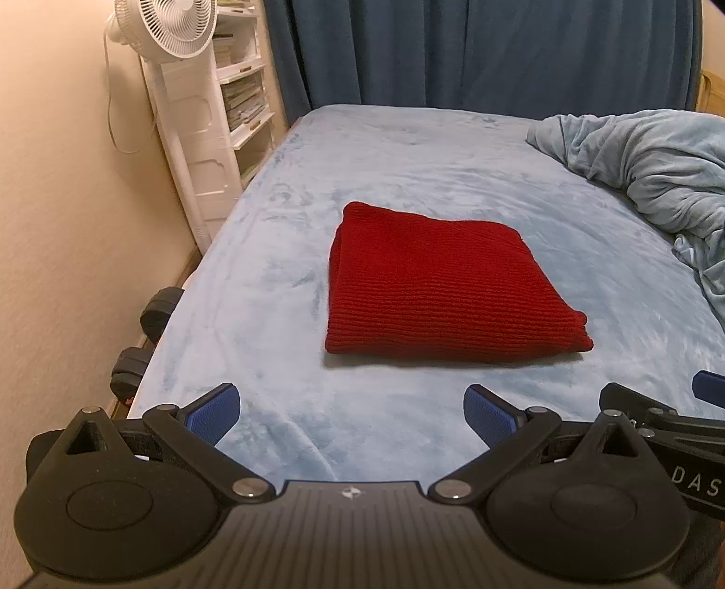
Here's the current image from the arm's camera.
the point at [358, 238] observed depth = 44.2 centimetres
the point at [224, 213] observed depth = 112.5 centimetres
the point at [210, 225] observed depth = 115.1 centimetres
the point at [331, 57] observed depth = 112.2 centimetres
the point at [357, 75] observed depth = 118.1 centimetres
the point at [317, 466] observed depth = 29.1 centimetres
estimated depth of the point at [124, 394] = 69.9 centimetres
